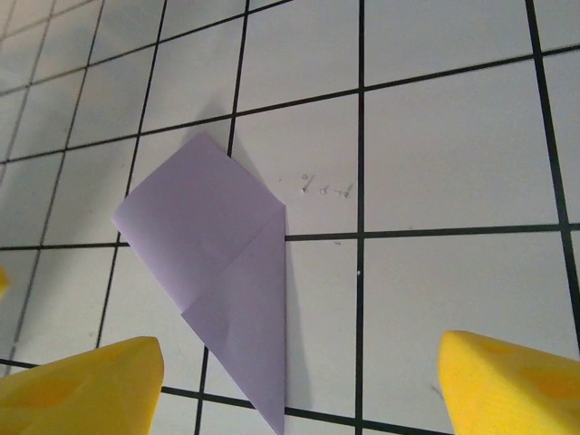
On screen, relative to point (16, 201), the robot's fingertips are lower.
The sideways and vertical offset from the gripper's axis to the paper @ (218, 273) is 5.0 centimetres left and 6.7 centimetres down.
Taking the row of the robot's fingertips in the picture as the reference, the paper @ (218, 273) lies above it.
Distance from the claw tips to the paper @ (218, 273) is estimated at 15.7 centimetres.
